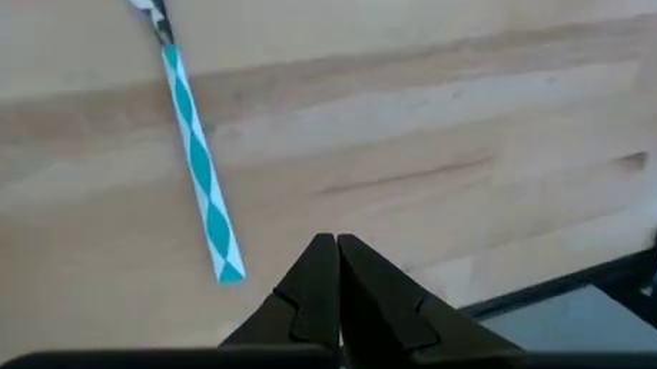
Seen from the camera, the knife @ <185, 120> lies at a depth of 201 mm.
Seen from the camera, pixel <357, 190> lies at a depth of 258 mm.
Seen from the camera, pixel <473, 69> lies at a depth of 254 mm.
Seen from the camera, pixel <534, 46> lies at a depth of 265 mm.
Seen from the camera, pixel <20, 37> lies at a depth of 163 mm.
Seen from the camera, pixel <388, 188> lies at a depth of 266 mm.
